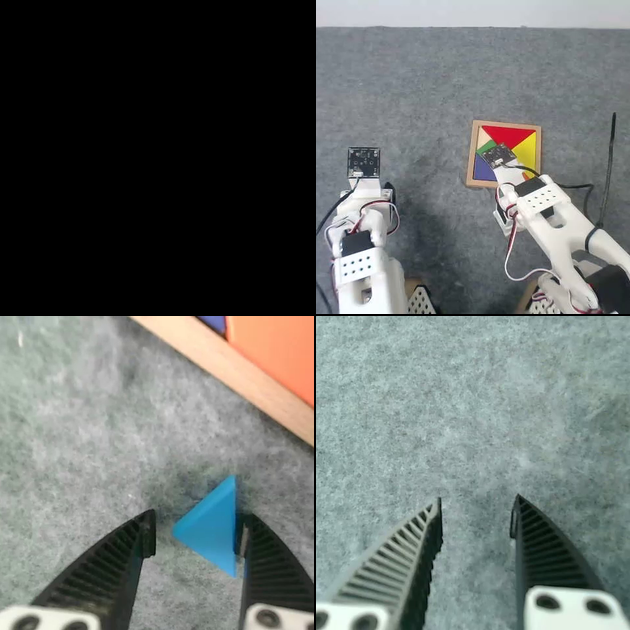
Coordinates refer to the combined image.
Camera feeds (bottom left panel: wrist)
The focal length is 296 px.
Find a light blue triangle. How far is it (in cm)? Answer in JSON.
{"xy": [212, 528], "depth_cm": 11.8}
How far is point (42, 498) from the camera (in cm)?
12.1
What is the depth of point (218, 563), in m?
0.13
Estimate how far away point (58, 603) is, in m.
0.08
